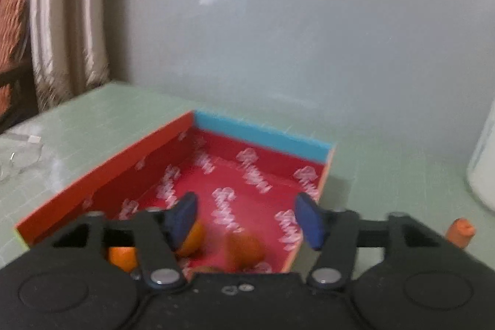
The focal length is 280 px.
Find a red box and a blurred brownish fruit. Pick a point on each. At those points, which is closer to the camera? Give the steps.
Red box: at (113, 177), depth: about 22.0 cm
Blurred brownish fruit: at (245, 249), depth: about 19.1 cm
Depths: 19.1 < 22.0
Answer: blurred brownish fruit
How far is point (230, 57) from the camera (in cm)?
47.5
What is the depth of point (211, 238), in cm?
22.0
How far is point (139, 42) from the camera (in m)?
0.565
